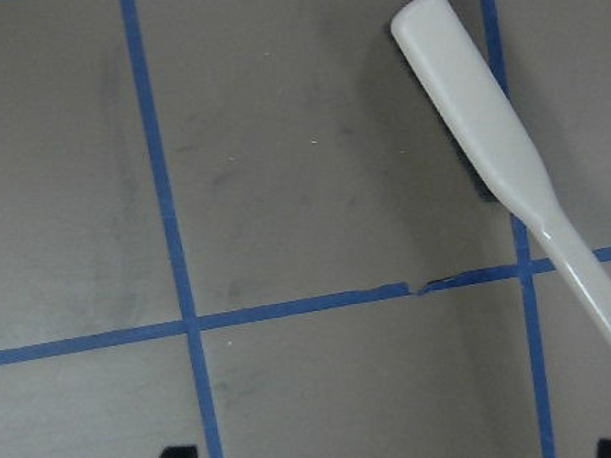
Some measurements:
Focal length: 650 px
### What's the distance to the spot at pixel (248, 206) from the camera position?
17.5 in.

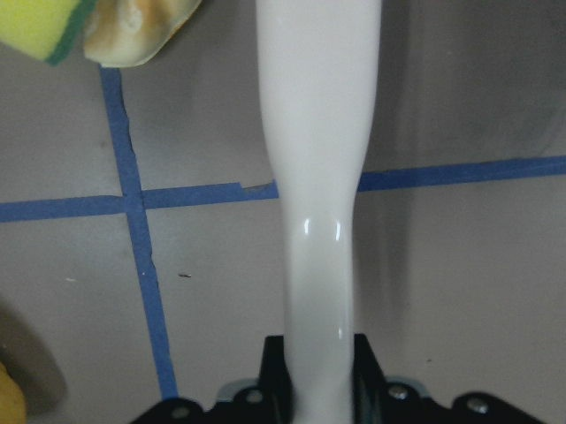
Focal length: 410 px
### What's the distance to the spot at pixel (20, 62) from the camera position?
7.3 in.

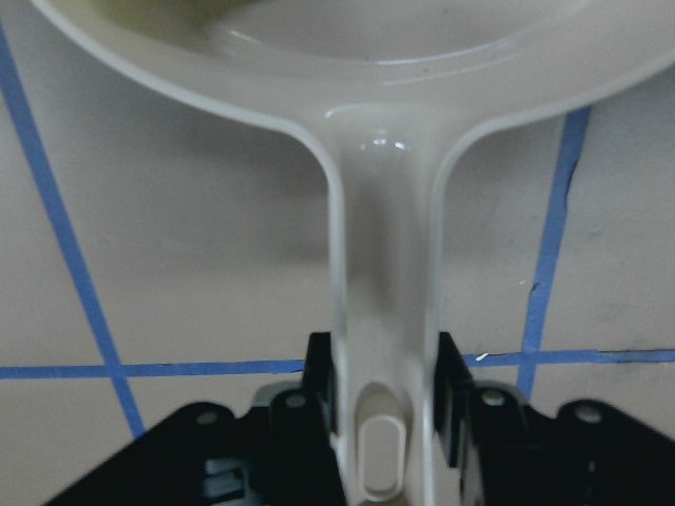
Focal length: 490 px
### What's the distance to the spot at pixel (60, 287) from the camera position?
9.9 in.

